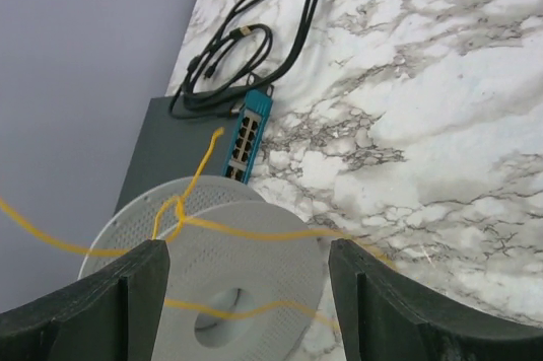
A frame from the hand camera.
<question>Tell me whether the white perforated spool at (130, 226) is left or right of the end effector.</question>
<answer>left</answer>
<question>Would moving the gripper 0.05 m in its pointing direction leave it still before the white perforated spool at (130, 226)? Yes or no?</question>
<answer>yes</answer>
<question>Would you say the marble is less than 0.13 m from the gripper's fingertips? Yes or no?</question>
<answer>no</answer>
